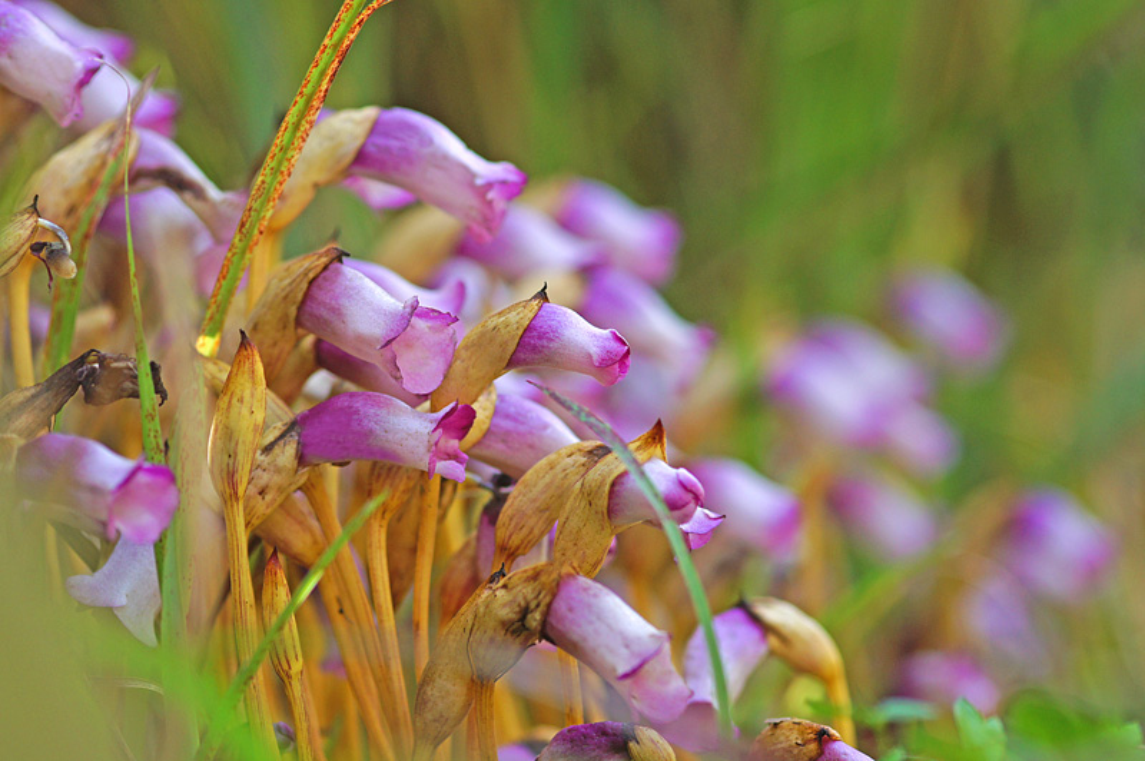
Question: the flower tube at column 438, row 169 how wide
Report lengths in cm. Use a full sentence.
Answer: To fit around the flower tube at column 438, row 169, the fingers should spread 1.1 cm.

Question: How much length does the pink tubular flower at column 385, row 434 have in cm? Use a full sentence.
Answer: The maximum extent of the pink tubular flower at column 385, row 434 is roughly 2.0 cm.

Question: The flower tube at column 438, row 169 and the pink tubular flower at column 385, row 434: which is further from the camera? Use a full sentence.
Answer: Checking the flower tube at column 438, row 169 against the pink tubular flower at column 385, row 434, the farther from the camera turns out to be the flower tube.

